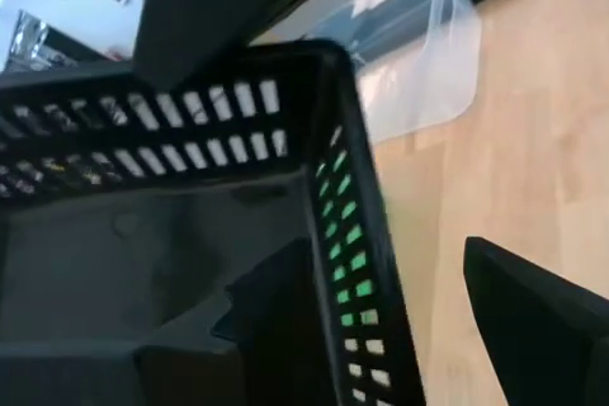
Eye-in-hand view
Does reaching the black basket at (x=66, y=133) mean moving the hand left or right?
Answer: Left
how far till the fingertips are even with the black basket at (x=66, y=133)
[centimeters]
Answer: 4 centimeters
